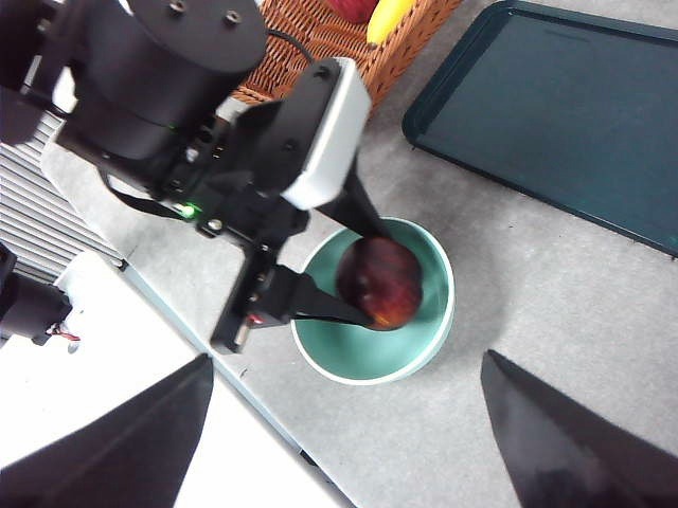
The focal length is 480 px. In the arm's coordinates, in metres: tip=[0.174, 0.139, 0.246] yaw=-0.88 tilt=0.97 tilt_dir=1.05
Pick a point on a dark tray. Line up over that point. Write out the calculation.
Dark tray: at (593, 118)
Spot straight below the gripper: (507, 461)
Gap right in the image ≈ 0.100 m
Gap up in the image ≈ 0.233 m
Image right, in the arm's axes = (cos(yaw), sin(yaw)) = (cos(-0.88), sin(-0.88)) = (0.637, -0.771)
Image up, in the arm's axes = (-sin(yaw), cos(yaw)) = (0.771, 0.637)
Move = gap right · image right + gap up · image up = 0.100 · (0.637, -0.771) + 0.233 · (0.771, 0.637) = (0.243, 0.071) m
New position = tip + move = (0.174, 0.139) + (0.243, 0.071) = (0.417, 0.210) m
Distance to move = √(0.243² + 0.071²) = 0.253 m
Lined up already (within 0.02 m)? 0.253 ≥ 0.02, so no
